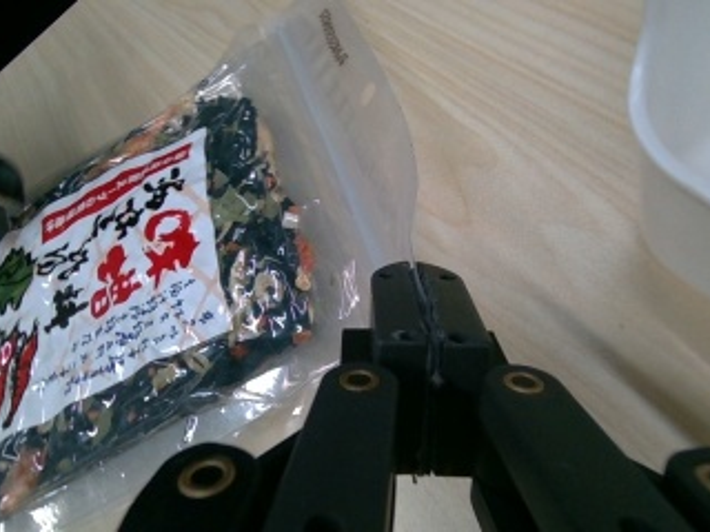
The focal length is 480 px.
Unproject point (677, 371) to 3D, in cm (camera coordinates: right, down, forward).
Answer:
(7.7, 2.5, 11.2)

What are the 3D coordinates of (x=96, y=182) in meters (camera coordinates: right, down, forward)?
(-0.111, -0.036, 0.209)

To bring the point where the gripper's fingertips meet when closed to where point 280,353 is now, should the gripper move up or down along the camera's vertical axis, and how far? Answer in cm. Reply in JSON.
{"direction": "down", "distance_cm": 2.0}

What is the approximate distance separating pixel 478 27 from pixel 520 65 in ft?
0.091

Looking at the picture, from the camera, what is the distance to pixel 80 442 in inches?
6.11

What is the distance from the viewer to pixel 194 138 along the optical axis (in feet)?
0.658

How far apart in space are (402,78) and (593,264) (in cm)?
10.3

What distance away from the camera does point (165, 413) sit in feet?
0.485

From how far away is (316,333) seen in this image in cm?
14.6

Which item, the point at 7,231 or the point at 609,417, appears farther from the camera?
the point at 7,231

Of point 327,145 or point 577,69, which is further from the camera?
point 327,145

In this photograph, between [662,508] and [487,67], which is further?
[487,67]

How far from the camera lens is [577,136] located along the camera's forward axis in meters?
0.147

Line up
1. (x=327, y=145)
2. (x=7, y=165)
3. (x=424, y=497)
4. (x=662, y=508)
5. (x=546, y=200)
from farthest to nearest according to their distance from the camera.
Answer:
(x=7, y=165) > (x=327, y=145) > (x=546, y=200) > (x=424, y=497) > (x=662, y=508)

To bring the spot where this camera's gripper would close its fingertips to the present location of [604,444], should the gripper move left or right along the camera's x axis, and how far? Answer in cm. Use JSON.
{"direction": "right", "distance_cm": 1.9}

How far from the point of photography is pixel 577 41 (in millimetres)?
162

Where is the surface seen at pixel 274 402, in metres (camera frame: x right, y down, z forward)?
(-0.025, 0.042, 0.150)

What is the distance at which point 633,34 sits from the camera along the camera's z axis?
0.155m

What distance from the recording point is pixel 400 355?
7.7 centimetres

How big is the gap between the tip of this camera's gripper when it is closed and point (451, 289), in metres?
0.021

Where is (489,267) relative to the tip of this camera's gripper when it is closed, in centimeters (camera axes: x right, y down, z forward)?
(2.9, -0.6, 3.0)

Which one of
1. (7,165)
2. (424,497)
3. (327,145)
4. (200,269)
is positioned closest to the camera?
(424,497)

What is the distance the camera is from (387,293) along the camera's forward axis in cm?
9.3

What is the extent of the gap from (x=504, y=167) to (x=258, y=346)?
0.096 m

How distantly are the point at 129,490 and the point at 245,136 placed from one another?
132 mm

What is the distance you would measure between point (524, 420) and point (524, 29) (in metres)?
0.158

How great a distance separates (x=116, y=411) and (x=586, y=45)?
196 millimetres
